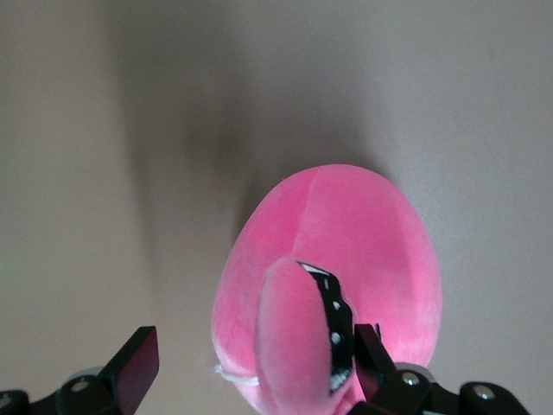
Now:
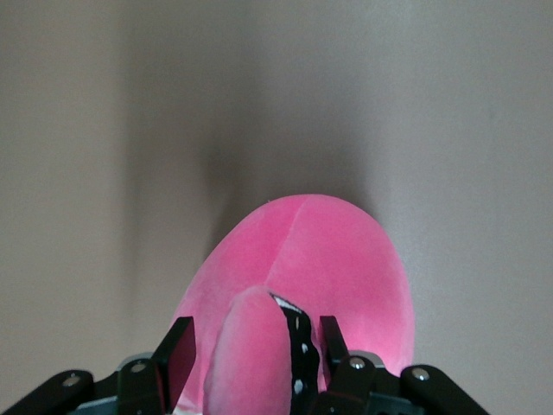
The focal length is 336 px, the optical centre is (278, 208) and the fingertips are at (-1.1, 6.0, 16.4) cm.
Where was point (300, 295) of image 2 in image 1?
[325, 259]
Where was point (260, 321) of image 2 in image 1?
[293, 286]
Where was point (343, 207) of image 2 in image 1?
[354, 172]
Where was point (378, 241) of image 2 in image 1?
[394, 200]
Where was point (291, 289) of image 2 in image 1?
[317, 255]
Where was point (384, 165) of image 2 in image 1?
[389, 124]
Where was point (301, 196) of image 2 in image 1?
[312, 169]
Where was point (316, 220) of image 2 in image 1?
[331, 189]
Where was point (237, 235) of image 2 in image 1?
[259, 216]
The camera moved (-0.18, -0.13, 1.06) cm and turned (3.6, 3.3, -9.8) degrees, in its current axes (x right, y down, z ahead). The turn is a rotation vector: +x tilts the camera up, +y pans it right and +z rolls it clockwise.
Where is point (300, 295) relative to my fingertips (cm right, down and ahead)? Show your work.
In image 1: (325, 259)
Lens distortion: small
Without the rotation = (325, 259) rotated by (-3.6, -3.3, 9.8) degrees = (295, 286)
Shift in y = 286 - 295 = -9 px, too small to triangulate
Depth: about 15.9 cm
Right of the camera = (x - centre x) * depth / focal length = (300 - 278) * 15.9 / 336 = 1.0 cm
Down from the camera = (y - centre y) * depth / focal length = (295 - 208) * 15.9 / 336 = 4.1 cm
From the fingertips = (right, down, depth) - fingertips = (1.0, 4.1, 15.9) - (-1.1, 6.0, 16.4) = (2.1, -1.9, -0.5) cm
Between the fingers? no
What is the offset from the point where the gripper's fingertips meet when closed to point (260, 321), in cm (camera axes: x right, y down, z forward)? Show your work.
In image 1: (293, 286)
Lens distortion: small
Without the rotation = (293, 286) rotated by (-3.6, -3.3, 9.8) degrees = (258, 308)
Shift in y = 308 - 321 = -13 px
Pixels from centre = 308 - 208 = 100 px
Depth = (focal length * move down - pixels from centre * move ahead) / shift = (336 * (-0.13) - 100 * 1.06) / (-13) = (-43.68 - 106) / (-13) = -149.68 / (-13) = 11.5 cm
Right of the camera = (x - centre x) * depth / focal length = (260 - 278) * 11.5 / 336 = -0.6 cm
Down from the camera = (y - centre y) * depth / focal length = (321 - 208) * 11.5 / 336 = 3.9 cm
From the fingertips = (right, down, depth) - fingertips = (-0.6, 3.9, 11.5) - (-1.1, 6.0, 16.4) = (0.5, -2.1, -4.9) cm
Between the fingers? no
